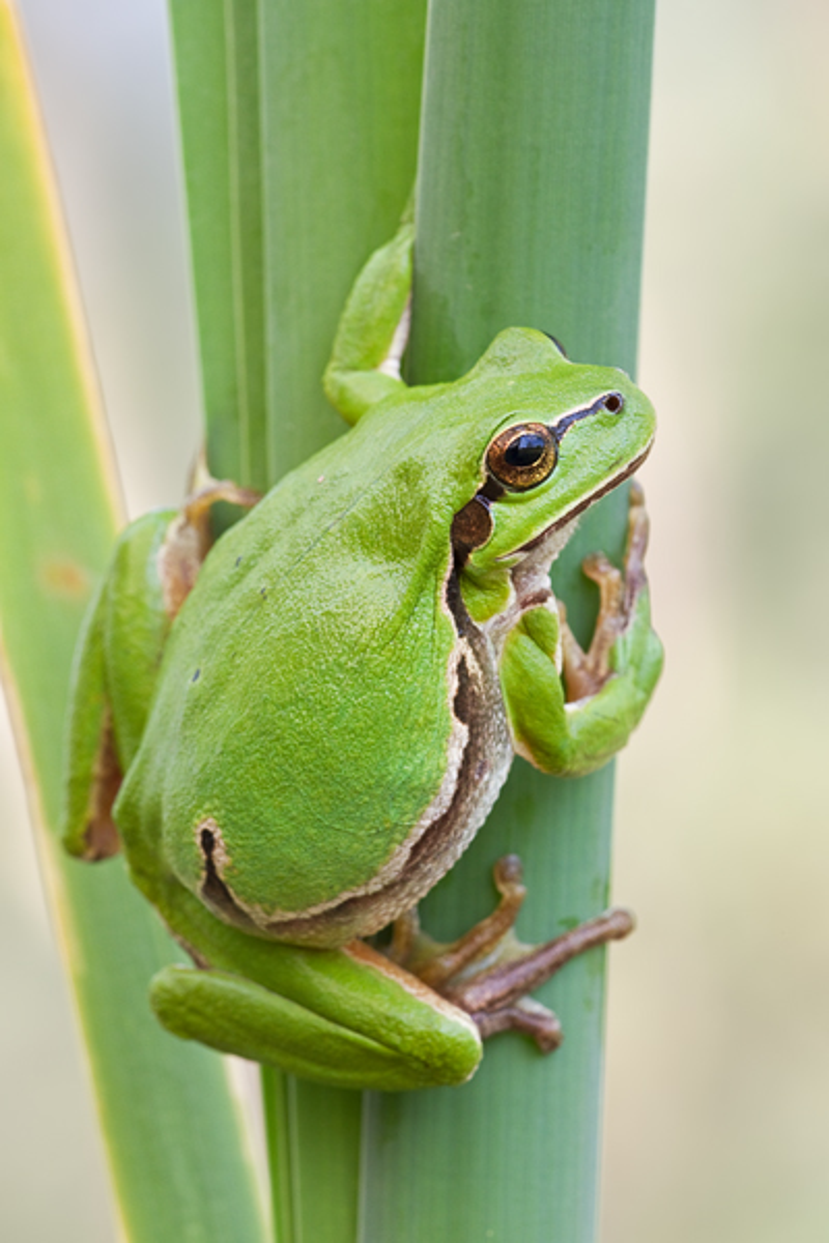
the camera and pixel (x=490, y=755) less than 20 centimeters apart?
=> Yes
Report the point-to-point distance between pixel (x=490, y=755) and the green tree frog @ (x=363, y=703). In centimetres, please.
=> 0.8
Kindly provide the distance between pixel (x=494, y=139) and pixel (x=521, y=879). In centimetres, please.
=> 3.4
